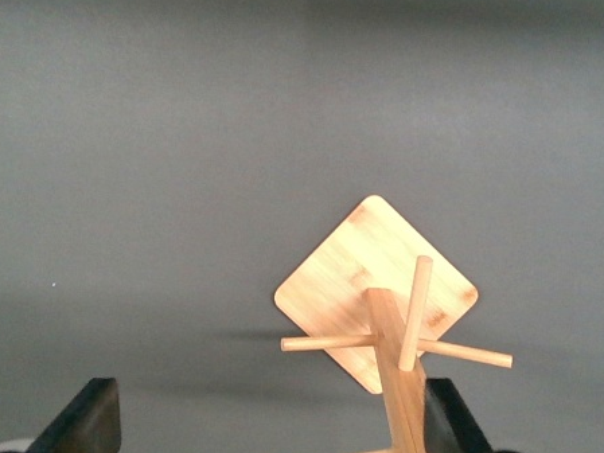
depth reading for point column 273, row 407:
590 millimeters.
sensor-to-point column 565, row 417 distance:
576 millimeters.
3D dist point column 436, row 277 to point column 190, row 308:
271 millimeters.
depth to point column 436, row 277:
553 millimeters.
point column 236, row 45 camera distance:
549 millimeters.
